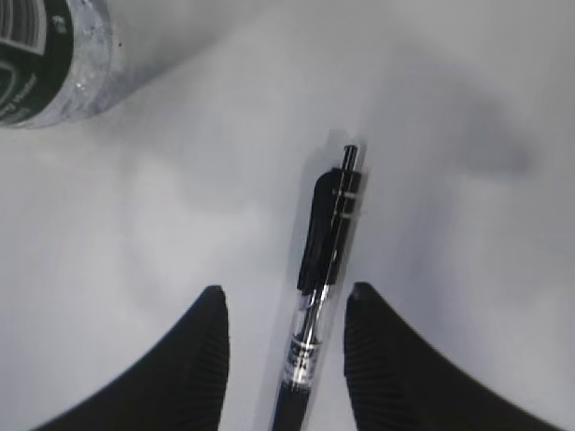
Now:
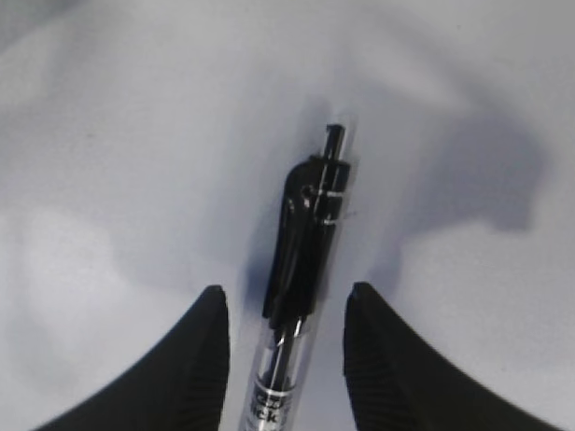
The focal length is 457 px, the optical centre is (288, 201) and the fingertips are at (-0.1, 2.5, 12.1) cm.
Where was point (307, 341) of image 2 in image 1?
[331, 310]
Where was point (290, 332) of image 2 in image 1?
[317, 297]
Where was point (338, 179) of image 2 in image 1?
[352, 184]
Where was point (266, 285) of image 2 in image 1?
[300, 264]
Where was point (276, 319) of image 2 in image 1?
[307, 288]
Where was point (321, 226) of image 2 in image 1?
[339, 218]
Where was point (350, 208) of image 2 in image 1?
[363, 207]
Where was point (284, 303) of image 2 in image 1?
[313, 277]
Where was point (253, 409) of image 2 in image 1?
[289, 359]
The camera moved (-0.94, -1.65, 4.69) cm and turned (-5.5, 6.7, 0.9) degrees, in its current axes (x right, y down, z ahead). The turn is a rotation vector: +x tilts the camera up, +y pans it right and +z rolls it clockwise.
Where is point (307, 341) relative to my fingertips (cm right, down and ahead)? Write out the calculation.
Same point in image 1: (331, 310)
Lens distortion: small
With the camera's turn undone = (331, 310) rotated by (5.5, -6.7, -0.9) degrees = (278, 264)
Shift in y = 264 - 341 = -77 px
Pixels from centre = 264 - 201 = 63 px
Depth = (focal length * move down - pixels from centre * move ahead) / shift = (457 * (-1.65) - 63 * 4.69) / (-77) = (-754.05 - 295.47) / (-77) = -1049.52 / (-77) = 13.6 cm
Right of the camera = (x - centre x) * depth / focal length = (307 - 288) * 13.6 / 457 = 0.6 cm
Down from the camera = (y - centre y) * depth / focal length = (341 - 201) * 13.6 / 457 = 4.2 cm
From the fingertips = (right, down, depth) - fingertips = (0.6, 4.2, 13.6) - (-0.1, 2.5, 12.1) = (0.7, 1.7, 1.5) cm
Is that point where the fingertips would close? no
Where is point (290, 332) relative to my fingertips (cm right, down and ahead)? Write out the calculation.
Same point in image 1: (317, 297)
Lens distortion: small
With the camera's turn undone = (317, 297) rotated by (5.5, -6.7, -0.9) degrees = (265, 252)
Shift in y = 252 - 332 = -80 px
Pixels from centre = 252 - 201 = 51 px
Depth = (focal length * move down - pixels from centre * move ahead) / shift = (457 * (-1.65) - 51 * 4.69) / (-80) = (-754.05 - 239.19) / (-80) = -993.24 / (-80) = 12.4 cm
Right of the camera = (x - centre x) * depth / focal length = (290 - 288) * 12.4 / 457 = 0.1 cm
Down from the camera = (y - centre y) * depth / focal length = (332 - 201) * 12.4 / 457 = 3.6 cm
From the fingertips = (right, down, depth) - fingertips = (0.1, 3.6, 12.4) - (-0.1, 2.5, 12.1) = (0.2, 1.1, 0.3) cm
Is that point where the fingertips would close? maybe
